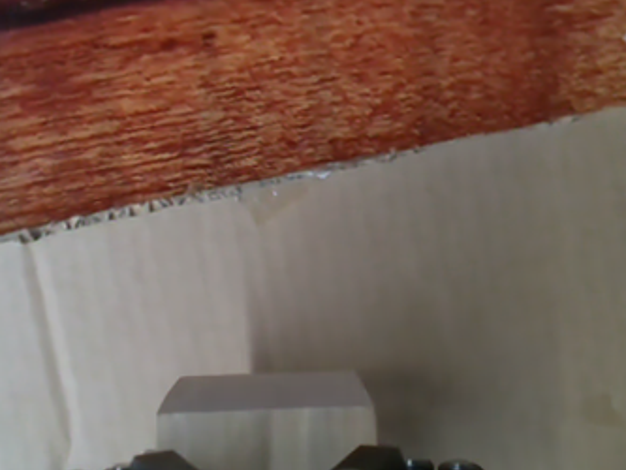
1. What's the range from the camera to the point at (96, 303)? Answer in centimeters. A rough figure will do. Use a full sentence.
The distance from the camera to the point at (96, 303) is 31 cm.
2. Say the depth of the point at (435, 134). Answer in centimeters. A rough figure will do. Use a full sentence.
The distance between the lens and the point at (435, 134) is 31 cm.
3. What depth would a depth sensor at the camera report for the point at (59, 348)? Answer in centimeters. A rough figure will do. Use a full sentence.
The point at (59, 348) has a depth from the camera of 31 cm.
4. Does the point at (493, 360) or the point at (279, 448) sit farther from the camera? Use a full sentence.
Given the point at (493, 360) and the point at (279, 448), the farther one from the lens is the point at (493, 360).
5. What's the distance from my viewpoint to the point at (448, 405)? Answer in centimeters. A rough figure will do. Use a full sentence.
From where the picture was taken, the point at (448, 405) is about 31 cm away.
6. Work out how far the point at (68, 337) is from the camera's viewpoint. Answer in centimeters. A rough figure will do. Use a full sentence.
From the lens, the point at (68, 337) is about 31 cm away.
